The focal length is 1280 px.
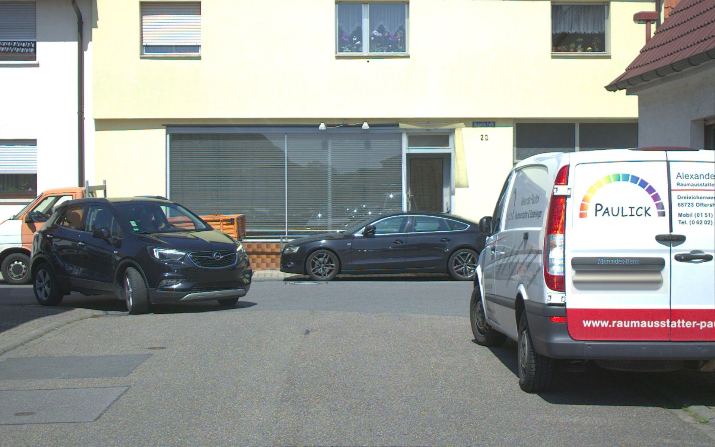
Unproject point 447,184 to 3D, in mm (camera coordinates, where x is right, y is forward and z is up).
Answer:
(2302, 32013, 868)

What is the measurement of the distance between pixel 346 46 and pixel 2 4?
7.59 metres

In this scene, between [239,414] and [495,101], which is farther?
[495,101]

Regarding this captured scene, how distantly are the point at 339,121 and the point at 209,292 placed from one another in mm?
11026

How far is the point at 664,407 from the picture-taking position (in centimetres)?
956

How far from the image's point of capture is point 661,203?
9091 mm

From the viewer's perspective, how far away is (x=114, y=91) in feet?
91.1

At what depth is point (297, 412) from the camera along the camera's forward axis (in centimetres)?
900

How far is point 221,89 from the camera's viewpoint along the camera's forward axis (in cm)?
2779

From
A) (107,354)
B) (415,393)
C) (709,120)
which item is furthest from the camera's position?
(709,120)

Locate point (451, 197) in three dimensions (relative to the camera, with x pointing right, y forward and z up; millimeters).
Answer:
(2426, 32064, 543)

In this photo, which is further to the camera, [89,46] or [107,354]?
[89,46]

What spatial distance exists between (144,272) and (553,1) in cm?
1361

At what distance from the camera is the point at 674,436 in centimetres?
837

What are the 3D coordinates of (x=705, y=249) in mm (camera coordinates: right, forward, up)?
(2486, 9048, -212)

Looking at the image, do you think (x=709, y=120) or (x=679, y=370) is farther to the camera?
(x=709, y=120)

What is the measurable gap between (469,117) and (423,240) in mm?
3976

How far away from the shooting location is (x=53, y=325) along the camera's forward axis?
1559 centimetres

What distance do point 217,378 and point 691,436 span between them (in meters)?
4.14

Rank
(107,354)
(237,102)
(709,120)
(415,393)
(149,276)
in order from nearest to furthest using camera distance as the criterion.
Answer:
1. (415,393)
2. (107,354)
3. (709,120)
4. (149,276)
5. (237,102)

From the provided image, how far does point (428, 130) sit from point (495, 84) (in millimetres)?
1754

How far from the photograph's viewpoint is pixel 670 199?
9.09 metres

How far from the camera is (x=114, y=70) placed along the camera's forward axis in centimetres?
2774
